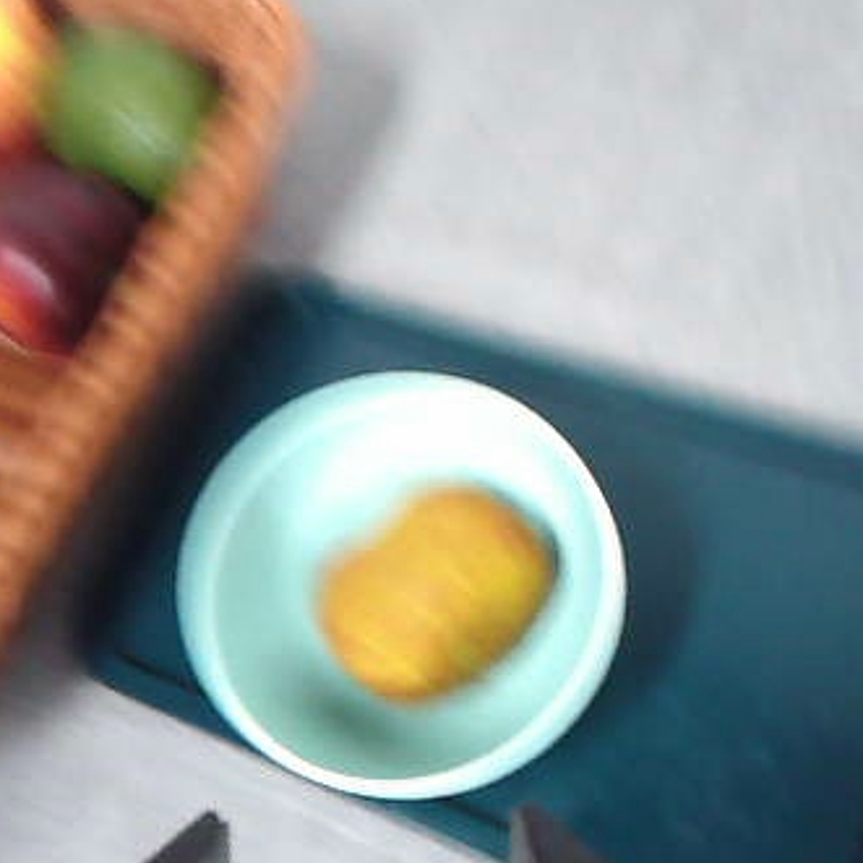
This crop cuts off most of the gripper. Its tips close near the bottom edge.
How far sideways must you move the gripper to be aligned with the dark tray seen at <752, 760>? [cm]
Right by 11.2 cm
What's the straight-line gap from fingertip to the bowl seen at <311, 481>? [cm]
24.5 cm
fingertips to the dark tray, forward component along the tool axis only? [cm]
19.6 cm
